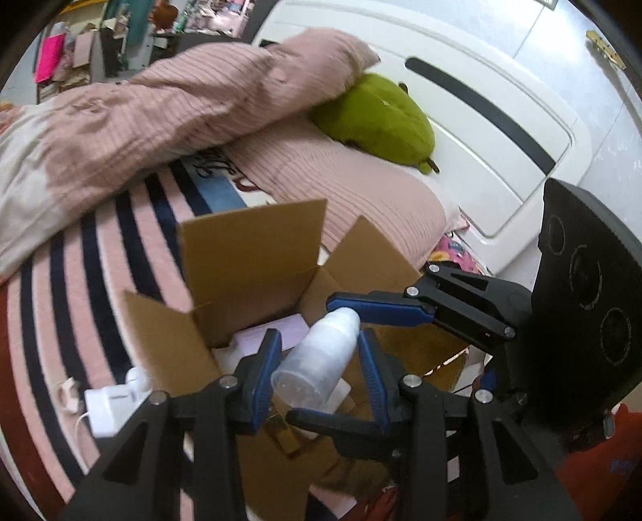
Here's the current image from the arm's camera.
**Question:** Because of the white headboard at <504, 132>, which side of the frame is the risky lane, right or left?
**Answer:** Right

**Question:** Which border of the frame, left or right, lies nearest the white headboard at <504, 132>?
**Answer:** Right

